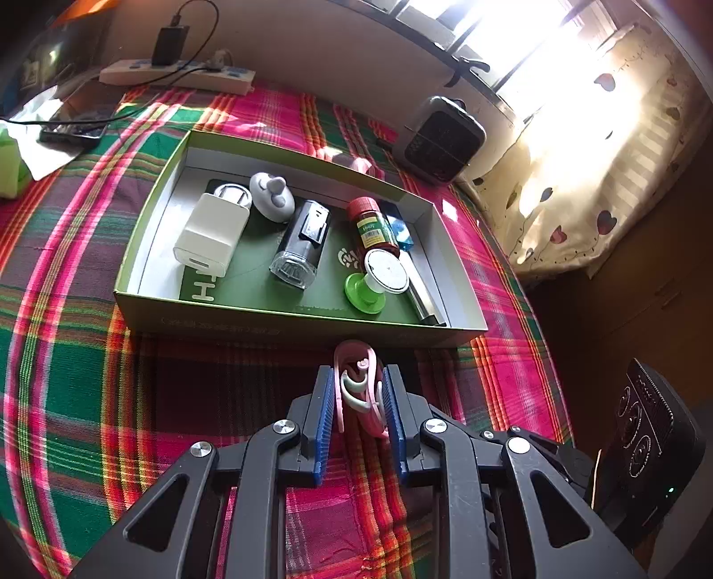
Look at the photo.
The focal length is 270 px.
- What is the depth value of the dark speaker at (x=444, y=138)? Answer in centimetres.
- approx. 34.0 centimetres
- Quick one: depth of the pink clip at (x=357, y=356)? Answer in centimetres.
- approx. 15.2 centimetres
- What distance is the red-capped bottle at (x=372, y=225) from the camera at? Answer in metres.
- approx. 0.200 metres
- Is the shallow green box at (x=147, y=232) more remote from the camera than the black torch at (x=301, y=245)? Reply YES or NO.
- NO
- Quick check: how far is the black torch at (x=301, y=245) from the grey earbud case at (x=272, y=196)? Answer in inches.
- approx. 1.9 inches
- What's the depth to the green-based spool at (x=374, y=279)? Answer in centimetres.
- approx. 16.6 centimetres
